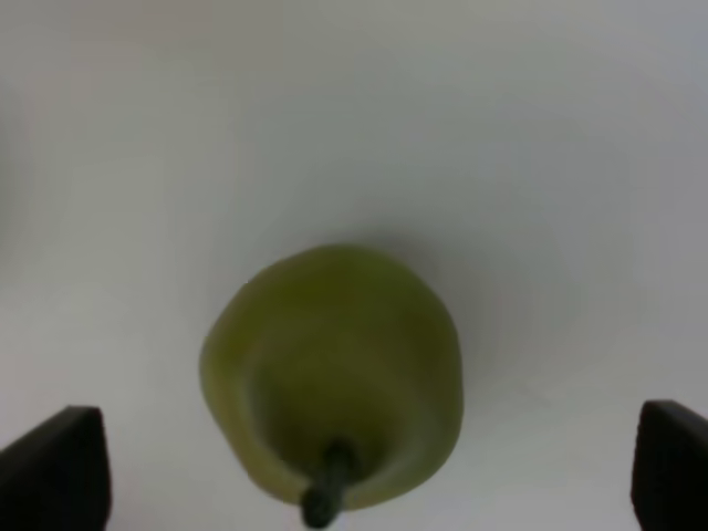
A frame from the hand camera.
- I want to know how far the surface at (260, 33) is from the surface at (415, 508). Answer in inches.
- 6.6 in
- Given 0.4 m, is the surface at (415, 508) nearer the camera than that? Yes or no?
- yes
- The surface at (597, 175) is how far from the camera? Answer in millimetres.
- 222 mm
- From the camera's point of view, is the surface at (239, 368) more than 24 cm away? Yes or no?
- no
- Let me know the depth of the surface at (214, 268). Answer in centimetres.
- 22.6 cm
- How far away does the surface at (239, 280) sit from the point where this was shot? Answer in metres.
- 0.226 m
